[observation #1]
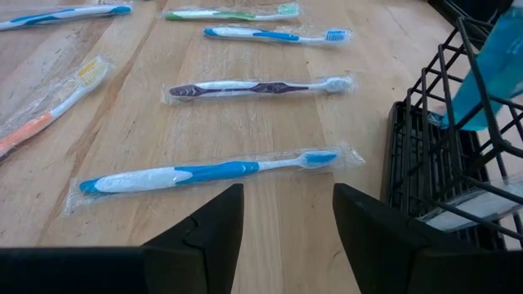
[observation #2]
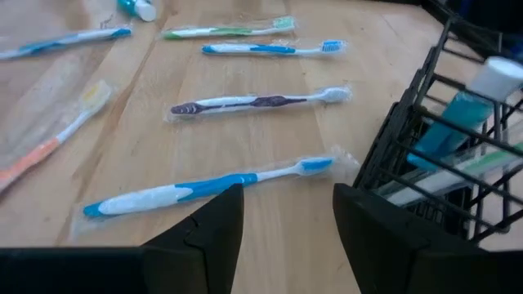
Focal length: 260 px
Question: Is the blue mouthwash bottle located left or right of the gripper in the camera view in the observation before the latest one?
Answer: Right

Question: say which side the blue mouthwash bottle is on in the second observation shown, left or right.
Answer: Right

